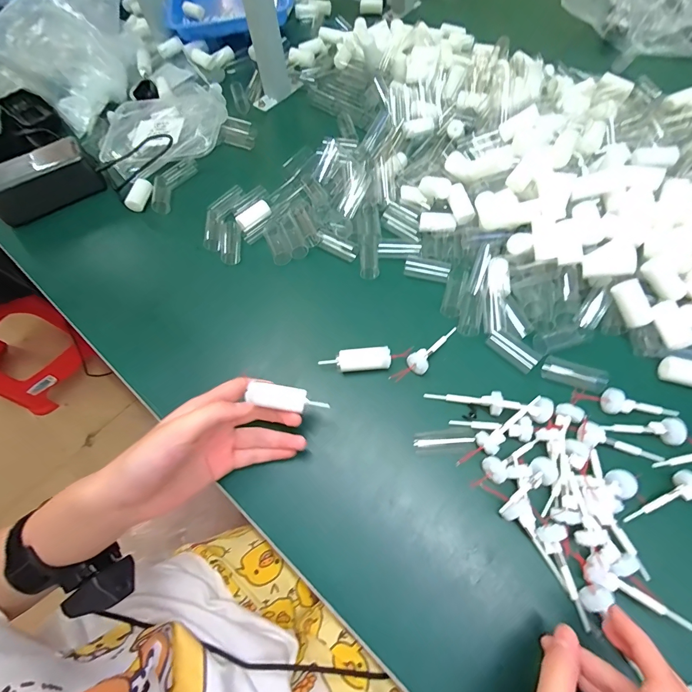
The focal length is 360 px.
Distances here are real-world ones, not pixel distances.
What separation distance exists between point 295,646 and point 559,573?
0.303m

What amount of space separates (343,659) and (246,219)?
0.489 metres

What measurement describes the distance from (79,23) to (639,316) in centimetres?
83.7

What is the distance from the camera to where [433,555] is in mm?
277

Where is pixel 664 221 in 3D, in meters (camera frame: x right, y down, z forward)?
(0.312, -0.122, 0.349)

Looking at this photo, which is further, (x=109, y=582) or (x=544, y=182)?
(x=544, y=182)

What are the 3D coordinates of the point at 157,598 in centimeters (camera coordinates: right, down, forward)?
(-20.5, 27.5, 38.8)

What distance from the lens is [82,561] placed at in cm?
29.2

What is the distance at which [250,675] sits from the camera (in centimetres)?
35.2

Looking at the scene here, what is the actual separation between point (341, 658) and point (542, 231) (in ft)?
1.560

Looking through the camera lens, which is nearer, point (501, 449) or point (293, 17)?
point (501, 449)

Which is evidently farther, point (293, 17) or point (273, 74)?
point (293, 17)

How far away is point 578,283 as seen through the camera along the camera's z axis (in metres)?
0.362

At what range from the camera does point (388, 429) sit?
32.0cm

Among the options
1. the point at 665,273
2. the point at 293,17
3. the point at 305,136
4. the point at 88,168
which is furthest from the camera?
the point at 293,17

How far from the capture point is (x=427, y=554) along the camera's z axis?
0.278 m

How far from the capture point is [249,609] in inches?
16.22

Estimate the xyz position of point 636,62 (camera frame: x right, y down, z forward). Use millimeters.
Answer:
(460, -450, 564)

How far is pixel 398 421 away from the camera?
322 mm

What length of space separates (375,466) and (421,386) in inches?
3.37

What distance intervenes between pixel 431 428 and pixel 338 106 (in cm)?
48.9

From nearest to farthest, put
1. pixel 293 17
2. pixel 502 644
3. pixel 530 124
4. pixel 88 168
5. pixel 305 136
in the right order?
pixel 502 644
pixel 530 124
pixel 88 168
pixel 305 136
pixel 293 17

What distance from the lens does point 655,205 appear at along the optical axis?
1.168 ft
